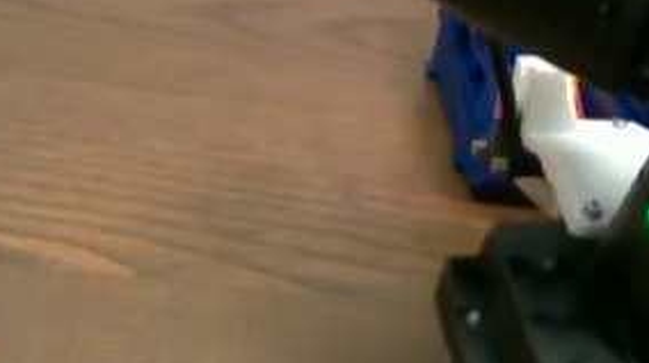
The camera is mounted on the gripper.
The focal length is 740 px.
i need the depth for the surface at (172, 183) About 0.373 metres.
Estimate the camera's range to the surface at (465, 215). About 0.388 metres.
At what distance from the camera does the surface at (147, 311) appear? About 0.310 metres.
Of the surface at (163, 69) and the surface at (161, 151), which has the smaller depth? The surface at (161, 151).
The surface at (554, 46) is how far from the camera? About 0.158 metres.
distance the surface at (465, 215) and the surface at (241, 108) About 0.143 metres.
